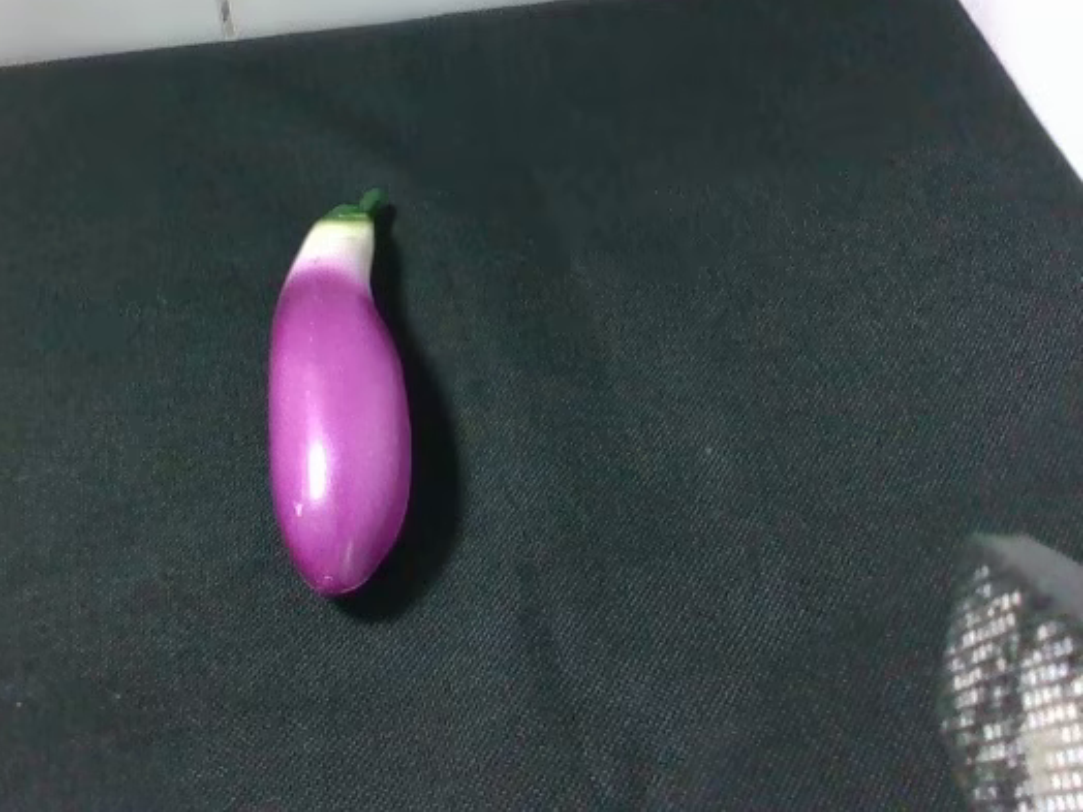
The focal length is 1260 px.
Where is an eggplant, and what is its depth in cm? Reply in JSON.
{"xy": [339, 403], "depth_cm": 43.6}
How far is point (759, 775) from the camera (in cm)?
38.5
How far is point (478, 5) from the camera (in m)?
0.711
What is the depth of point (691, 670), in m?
0.408
